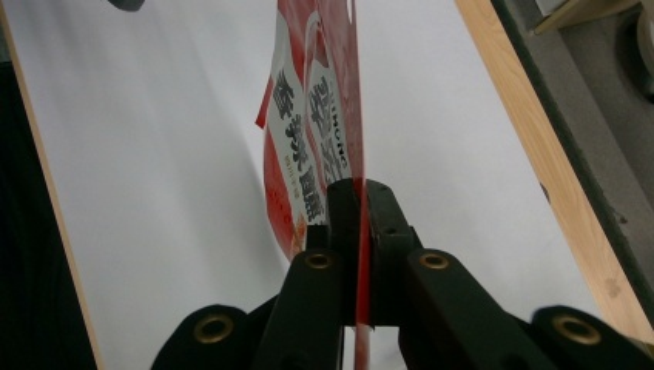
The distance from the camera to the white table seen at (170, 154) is 31.4 centimetres.
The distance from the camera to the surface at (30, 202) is 36.0 centimetres.
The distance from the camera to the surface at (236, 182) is 32.1 centimetres.
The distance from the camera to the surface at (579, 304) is 39.2 centimetres.
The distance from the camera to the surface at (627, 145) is 134.5 centimetres.
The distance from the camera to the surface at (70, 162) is 29.2 centimetres.
